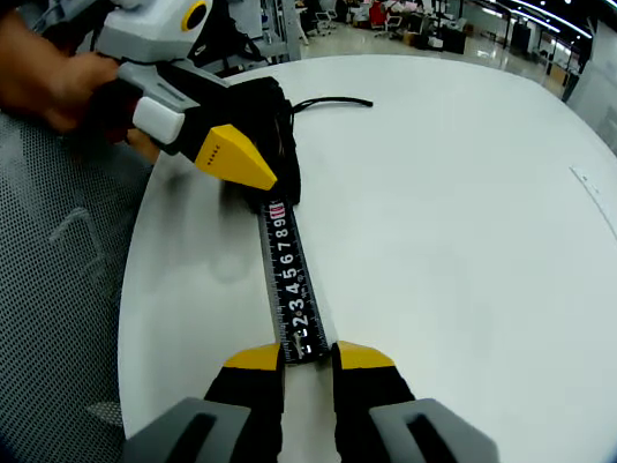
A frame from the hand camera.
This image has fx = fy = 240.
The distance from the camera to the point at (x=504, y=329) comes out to 11.4 centimeters.
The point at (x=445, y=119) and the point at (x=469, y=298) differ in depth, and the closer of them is the point at (x=469, y=298).
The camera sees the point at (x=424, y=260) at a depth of 15.2 centimeters.
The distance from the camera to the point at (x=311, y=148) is 23.0 centimeters.
